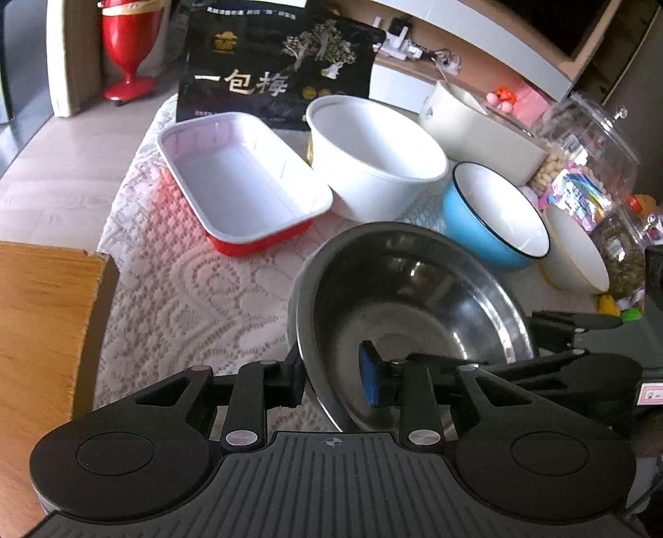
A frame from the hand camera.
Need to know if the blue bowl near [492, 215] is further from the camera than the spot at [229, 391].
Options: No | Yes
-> Yes
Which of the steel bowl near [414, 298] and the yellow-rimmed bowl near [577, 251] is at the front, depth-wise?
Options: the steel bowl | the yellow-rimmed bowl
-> the steel bowl
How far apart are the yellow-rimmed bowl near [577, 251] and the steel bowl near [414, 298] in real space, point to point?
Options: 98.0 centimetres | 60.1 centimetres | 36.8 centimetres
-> 36.8 centimetres
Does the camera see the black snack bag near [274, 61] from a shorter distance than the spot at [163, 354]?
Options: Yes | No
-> No
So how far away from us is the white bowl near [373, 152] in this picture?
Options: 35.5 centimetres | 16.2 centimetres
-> 35.5 centimetres
